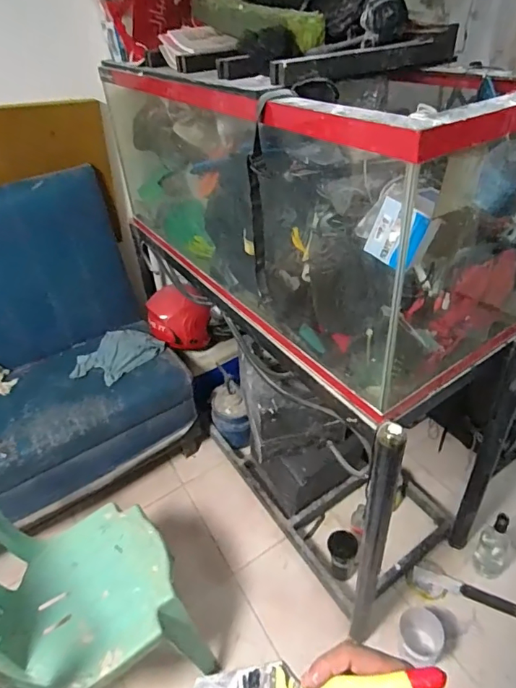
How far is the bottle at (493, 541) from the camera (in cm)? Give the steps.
Edges: (506, 513), (484, 576)
Actual size ≈ 20.2 cm
Size in pixels = √((506 − 484)² + (576 − 513)²) = 67 px
Focal length ≈ 450 px
Depth = focal length × actual size / size in pixels = 450 × 20.2 / 67 = 135.7 cm
